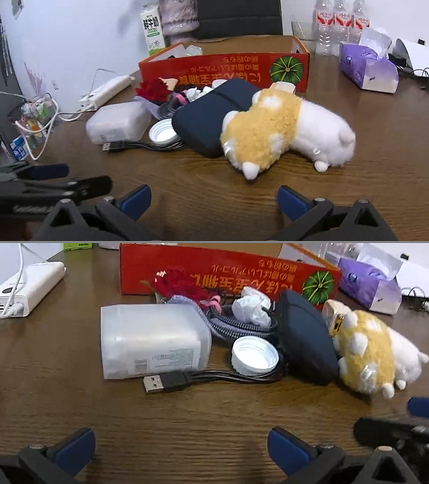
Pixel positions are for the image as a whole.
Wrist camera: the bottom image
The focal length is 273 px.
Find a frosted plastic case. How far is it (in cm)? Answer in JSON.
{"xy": [153, 340], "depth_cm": 19.4}
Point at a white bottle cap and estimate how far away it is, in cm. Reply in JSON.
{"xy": [255, 351], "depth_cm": 22.6}
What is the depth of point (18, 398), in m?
0.180
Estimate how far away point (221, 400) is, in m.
0.200
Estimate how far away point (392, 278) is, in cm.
38.9
